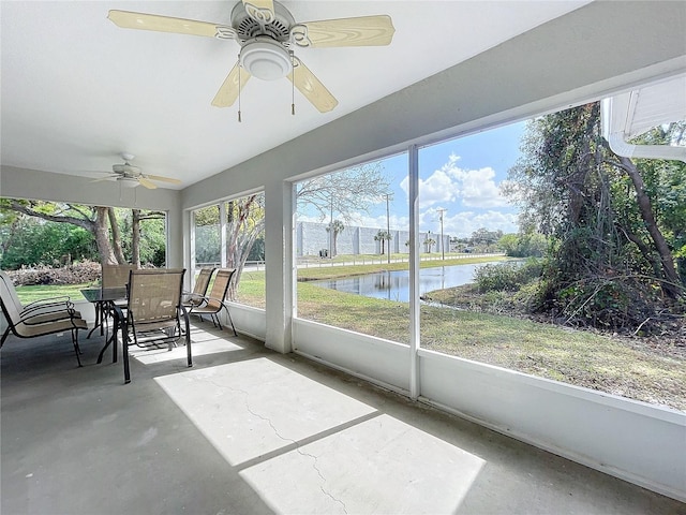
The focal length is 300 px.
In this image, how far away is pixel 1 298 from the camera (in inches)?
115

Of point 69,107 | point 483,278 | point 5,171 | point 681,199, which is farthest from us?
point 5,171

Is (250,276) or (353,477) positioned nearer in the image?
(353,477)

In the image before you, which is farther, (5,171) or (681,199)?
(5,171)

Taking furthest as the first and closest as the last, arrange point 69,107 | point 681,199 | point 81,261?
point 81,261
point 69,107
point 681,199

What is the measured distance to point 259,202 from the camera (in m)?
4.56

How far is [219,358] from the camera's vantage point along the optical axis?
11.6ft

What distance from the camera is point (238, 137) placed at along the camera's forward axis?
3.59m

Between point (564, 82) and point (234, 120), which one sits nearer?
point (564, 82)

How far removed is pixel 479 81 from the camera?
6.84ft

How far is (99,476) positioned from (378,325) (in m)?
2.18

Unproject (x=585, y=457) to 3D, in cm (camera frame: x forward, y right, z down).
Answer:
(175, 140, 115)

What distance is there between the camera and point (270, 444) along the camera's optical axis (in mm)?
1951

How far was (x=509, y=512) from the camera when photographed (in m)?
1.42

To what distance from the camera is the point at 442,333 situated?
248cm

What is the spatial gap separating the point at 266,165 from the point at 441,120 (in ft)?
8.22

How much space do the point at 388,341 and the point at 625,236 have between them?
71.1 inches

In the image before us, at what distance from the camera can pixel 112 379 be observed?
2961mm

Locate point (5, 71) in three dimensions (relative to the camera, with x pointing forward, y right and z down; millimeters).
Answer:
(2170, -2409, -1329)

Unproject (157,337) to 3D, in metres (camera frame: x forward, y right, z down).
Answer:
(4.49, -2.75, 1.18)

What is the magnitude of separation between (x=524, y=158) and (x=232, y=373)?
320cm

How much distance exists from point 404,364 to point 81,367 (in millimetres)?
3400

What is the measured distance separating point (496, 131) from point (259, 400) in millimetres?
2789
